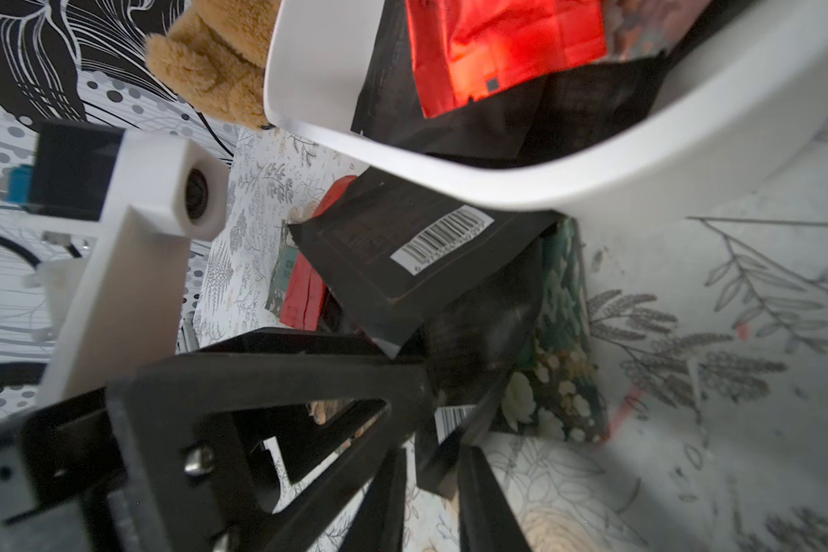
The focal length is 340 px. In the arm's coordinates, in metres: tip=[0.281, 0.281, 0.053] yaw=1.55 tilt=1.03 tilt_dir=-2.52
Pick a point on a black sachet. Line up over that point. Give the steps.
Black sachet: at (444, 457)
Where the gripper would land: (510, 448)
Gap right in the image ≈ -0.016 m
Gap up in the image ≈ -0.003 m
Image right, in the arm's axes = (cos(yaw), sin(yaw)) = (cos(1.55), sin(1.55)) = (0.021, 1.000)
Image up, in the arm's axes = (-sin(yaw), cos(yaw)) = (-1.000, 0.021)
Move = gap right · image right + gap up · image up = -0.016 · (0.021, 1.000) + (-0.003) · (-1.000, 0.021) = (0.003, -0.016) m
Goal = tip + move = (0.281, 0.281) + (0.003, -0.016) = (0.284, 0.265) m
Length of the move = √(0.003² + (-0.016)²) = 0.016 m
Lined up to begin with (within 0.02 m)? 0.016 < 0.02, so yes
